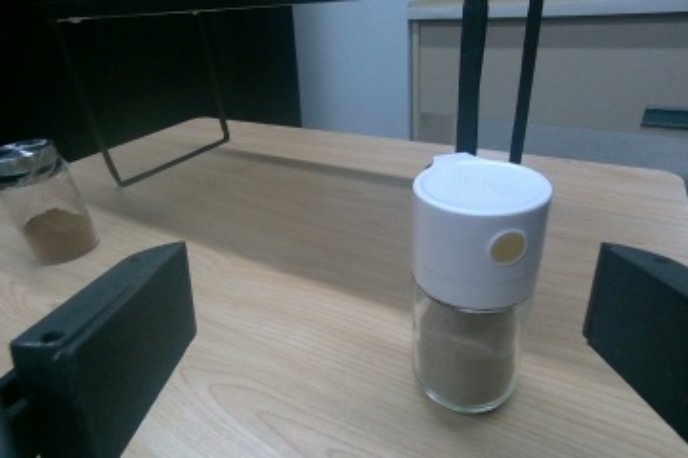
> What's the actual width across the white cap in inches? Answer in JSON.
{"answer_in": 2.7}
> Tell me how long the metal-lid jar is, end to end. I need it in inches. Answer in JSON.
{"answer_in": 5.7}
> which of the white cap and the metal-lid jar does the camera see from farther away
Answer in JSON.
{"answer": "metal-lid jar"}
